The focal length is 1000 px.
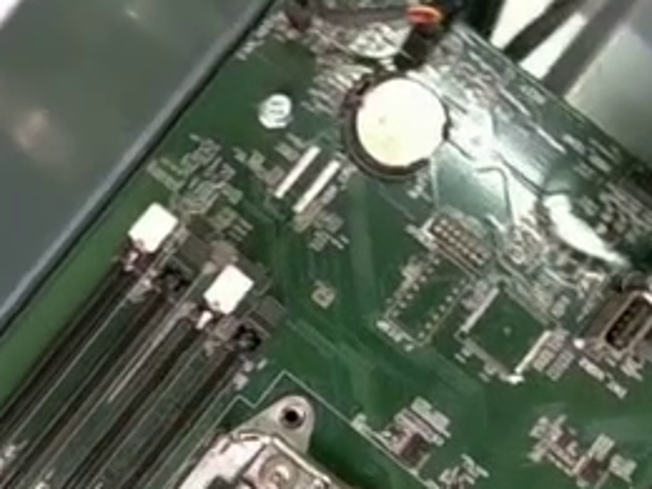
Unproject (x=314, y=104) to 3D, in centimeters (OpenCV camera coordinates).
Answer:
(-0.3, -3.2, 23.3)

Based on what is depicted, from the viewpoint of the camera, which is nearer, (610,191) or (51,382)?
(51,382)

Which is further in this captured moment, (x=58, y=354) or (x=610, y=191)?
(x=610, y=191)

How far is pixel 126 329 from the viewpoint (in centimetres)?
21.8

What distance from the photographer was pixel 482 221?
0.770ft

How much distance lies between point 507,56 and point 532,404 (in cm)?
8.0

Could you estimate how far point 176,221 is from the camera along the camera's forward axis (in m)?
0.221

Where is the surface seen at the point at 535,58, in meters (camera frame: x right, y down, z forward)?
(0.051, -0.046, 0.256)

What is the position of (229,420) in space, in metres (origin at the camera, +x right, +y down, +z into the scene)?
(-0.022, 0.040, 0.222)

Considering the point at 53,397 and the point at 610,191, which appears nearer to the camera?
the point at 53,397

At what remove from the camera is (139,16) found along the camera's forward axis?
156 mm

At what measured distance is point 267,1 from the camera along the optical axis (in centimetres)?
23.6

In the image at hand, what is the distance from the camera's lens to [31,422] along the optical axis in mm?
214

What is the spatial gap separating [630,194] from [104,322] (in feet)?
0.408

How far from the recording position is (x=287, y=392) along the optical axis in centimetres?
22.4

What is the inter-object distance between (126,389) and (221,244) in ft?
0.128

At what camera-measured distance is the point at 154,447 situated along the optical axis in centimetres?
21.6

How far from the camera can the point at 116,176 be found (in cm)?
21.9

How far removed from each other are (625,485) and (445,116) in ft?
0.304

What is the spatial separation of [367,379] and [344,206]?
1.57 inches

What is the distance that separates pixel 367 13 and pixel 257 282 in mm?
63
